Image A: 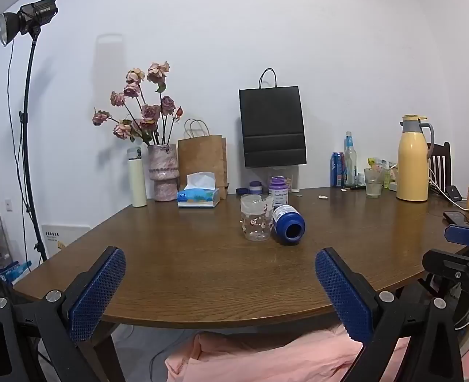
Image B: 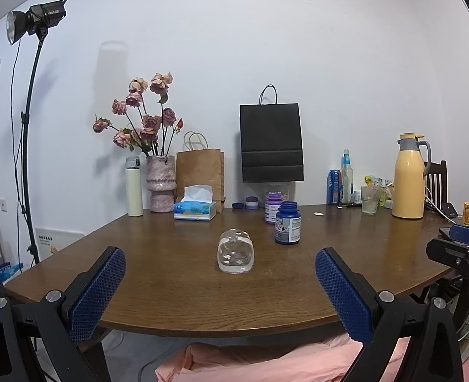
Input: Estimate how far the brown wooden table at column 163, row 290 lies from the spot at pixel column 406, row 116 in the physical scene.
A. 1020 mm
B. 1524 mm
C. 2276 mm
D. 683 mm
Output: B. 1524 mm
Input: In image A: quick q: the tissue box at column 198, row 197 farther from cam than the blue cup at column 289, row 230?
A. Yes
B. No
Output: A. Yes
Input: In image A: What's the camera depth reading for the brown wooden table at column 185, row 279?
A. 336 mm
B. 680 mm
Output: A. 336 mm
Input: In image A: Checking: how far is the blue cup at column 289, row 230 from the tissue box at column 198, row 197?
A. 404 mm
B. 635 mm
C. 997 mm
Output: A. 404 mm
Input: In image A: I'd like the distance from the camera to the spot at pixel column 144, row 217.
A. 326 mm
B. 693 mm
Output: B. 693 mm
